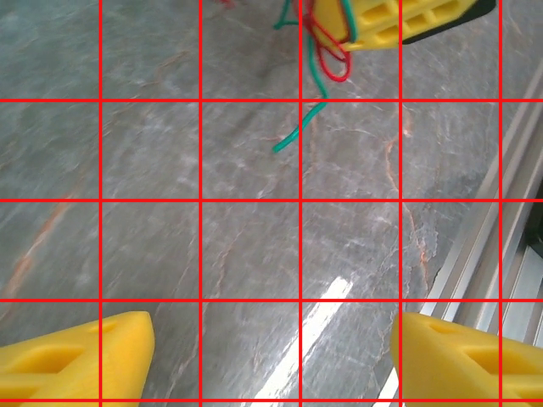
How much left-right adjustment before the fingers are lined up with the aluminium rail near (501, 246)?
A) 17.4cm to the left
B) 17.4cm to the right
B) 17.4cm to the right
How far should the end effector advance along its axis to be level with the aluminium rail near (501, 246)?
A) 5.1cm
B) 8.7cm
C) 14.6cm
C) 14.6cm
